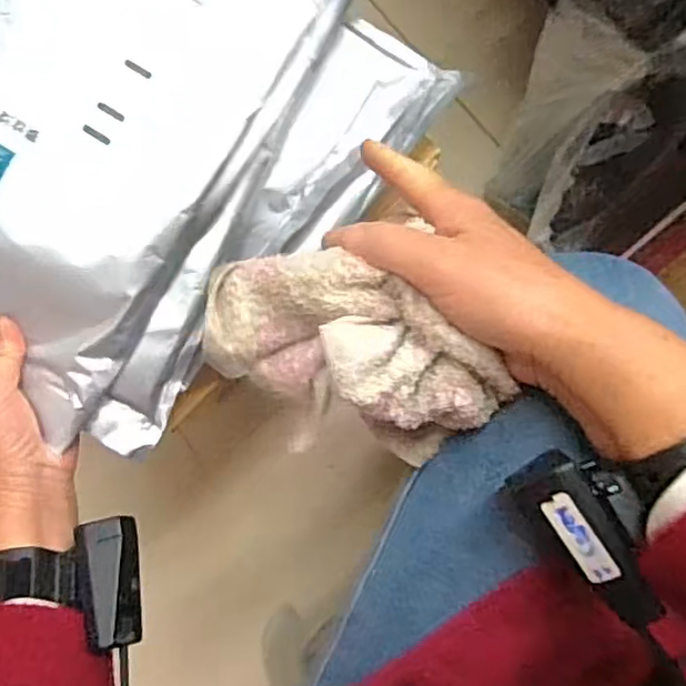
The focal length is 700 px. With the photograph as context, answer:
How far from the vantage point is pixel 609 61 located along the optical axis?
0.623m

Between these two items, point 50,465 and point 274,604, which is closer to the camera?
point 50,465

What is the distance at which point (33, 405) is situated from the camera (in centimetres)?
43.0

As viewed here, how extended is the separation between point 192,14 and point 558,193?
390 mm

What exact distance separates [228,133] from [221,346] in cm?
15.0

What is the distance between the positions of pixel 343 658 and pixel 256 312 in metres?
0.190

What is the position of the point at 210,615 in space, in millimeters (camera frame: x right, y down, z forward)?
(-165, 330, 852)

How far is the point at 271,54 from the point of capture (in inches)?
16.36

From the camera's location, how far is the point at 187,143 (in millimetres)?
413

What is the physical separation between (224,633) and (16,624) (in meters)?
0.514

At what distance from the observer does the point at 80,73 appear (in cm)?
40.4

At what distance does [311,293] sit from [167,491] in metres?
0.589

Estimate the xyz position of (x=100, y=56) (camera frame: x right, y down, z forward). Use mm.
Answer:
(-151, -178, 405)

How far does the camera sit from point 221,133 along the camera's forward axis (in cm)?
41.6

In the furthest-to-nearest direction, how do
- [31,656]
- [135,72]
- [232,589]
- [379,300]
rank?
1. [232,589]
2. [135,72]
3. [31,656]
4. [379,300]

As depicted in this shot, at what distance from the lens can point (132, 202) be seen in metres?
0.410

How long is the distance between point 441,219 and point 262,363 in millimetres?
114

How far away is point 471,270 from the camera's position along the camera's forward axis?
309 mm

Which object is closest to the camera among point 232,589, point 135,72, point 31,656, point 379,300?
point 379,300

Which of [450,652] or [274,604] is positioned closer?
[450,652]

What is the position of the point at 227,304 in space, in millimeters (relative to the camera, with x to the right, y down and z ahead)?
(-60, -20, 347)

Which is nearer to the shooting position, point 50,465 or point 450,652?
point 450,652

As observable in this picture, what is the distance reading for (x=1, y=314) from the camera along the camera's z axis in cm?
43.1
